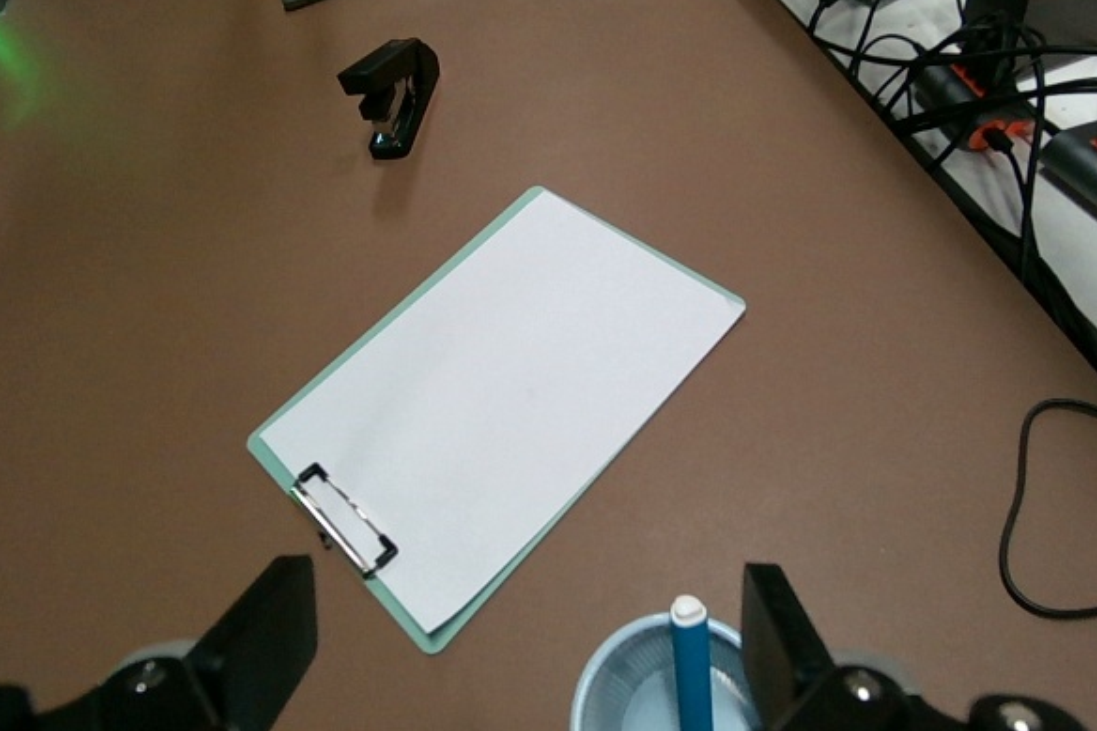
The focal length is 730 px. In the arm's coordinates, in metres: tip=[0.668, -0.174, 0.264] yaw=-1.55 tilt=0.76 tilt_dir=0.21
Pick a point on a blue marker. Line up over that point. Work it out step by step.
Blue marker: pixel (690, 679)
Going straight down, the gripper lands at: (652, 718)
Gap right in the image ≈ 0.024 m
Gap up in the image ≈ 0.005 m
Image right, in the arm's axes = (cos(yaw), sin(yaw)) = (cos(-1.55), sin(-1.55)) = (0.021, -1.000)
Image up, in the arm's axes = (-sin(yaw), cos(yaw)) = (1.000, 0.021)
Move = gap right × image right + gap up × image up = 0.024 × (0.021, -1.000) + 0.005 × (1.000, 0.021) = (0.006, -0.024) m
New position = tip + move = (0.668, -0.174) + (0.006, -0.024) = (0.674, -0.198) m
Distance to move = √(0.006² + (-0.024)²) = 0.025 m
Lined up to begin with (within 0.02 m)? 0.025 ≥ 0.02, so no
